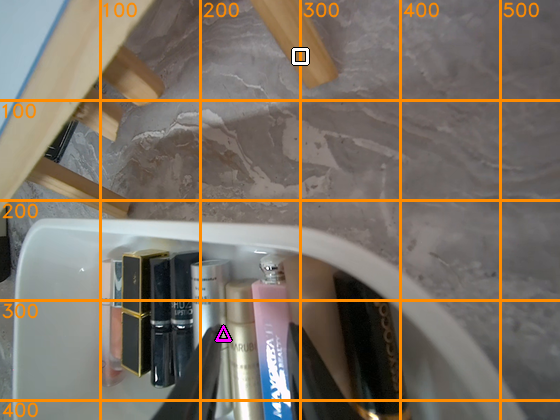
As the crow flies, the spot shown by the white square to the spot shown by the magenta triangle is 13.2 centimetres.
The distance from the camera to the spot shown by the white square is 10.4 centimetres.
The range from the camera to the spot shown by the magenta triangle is 12.3 centimetres.
